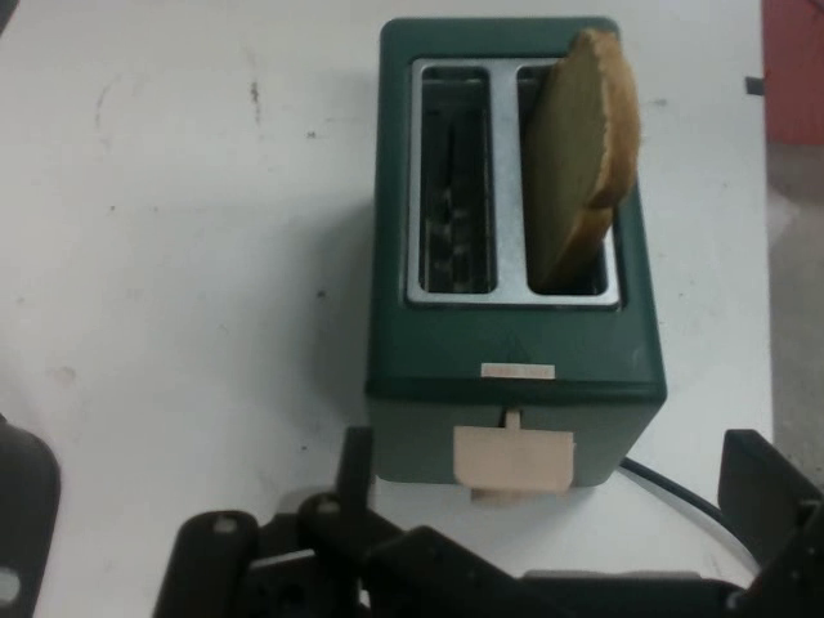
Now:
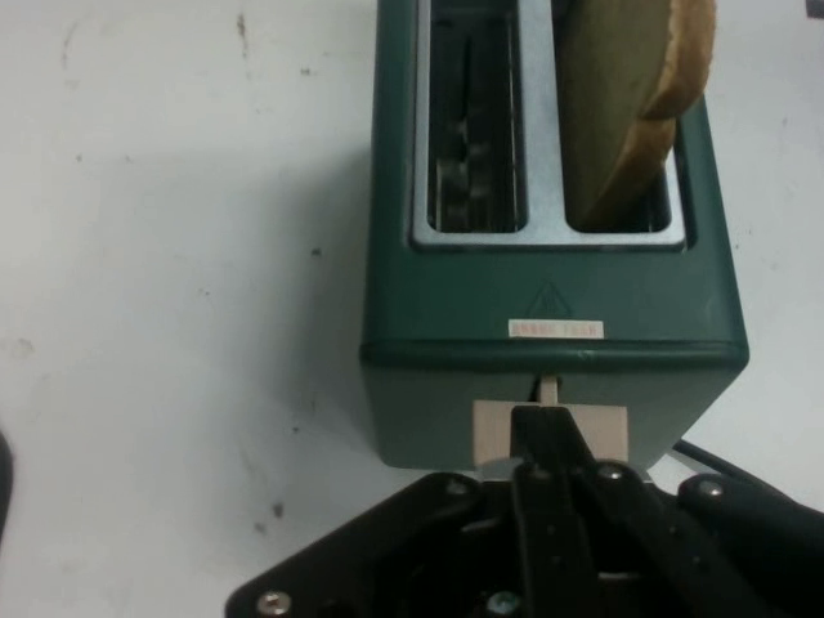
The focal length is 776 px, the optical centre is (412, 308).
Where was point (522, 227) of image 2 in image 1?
[493, 288]
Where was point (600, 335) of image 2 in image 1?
[552, 376]
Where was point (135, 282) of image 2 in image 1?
[163, 319]
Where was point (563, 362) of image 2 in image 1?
[524, 397]
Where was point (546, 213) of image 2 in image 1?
[512, 277]
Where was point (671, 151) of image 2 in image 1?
[609, 230]
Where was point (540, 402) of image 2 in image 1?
[506, 428]
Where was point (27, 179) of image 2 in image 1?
[67, 227]
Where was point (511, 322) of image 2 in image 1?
[483, 365]
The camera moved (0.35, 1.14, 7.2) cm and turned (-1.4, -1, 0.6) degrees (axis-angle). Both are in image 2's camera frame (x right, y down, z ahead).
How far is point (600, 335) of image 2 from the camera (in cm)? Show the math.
Match in image 1: (552, 376)
Lens distortion: small
Corrected for the turn = (552, 376) rotated by (1.4, 1, -0.6) degrees = (566, 356)
Disparity in x = 566 - 600 = -34 px
Pixels from centre = 566 - 412 = 154 px
Depth = (focal length × move right - pixels from centre × move ahead) / disparity = (776 × 0.35 - 154 × 7.2) / (-34) = (271.6 - 1108.8) / (-34) = -837.2 / (-34) = 24.6 cm
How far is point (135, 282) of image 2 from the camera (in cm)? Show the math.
Match in image 1: (163, 319)
Lens distortion: small
Corrected for the turn = (163, 319) rotated by (1.4, 1, -0.6) degrees = (178, 303)
Disparity in x = 178 - 135 = 43 px
Pixels from centre = 178 - 412 = -234 px
Depth = (focal length × move right - pixels from centre × move ahead) / disparity = (776 × 0.35 - (-234) × 7.2) / 43 = (271.6 - (-1684.8)) / 43 = 1956.4 / 43 = 45.5 cm
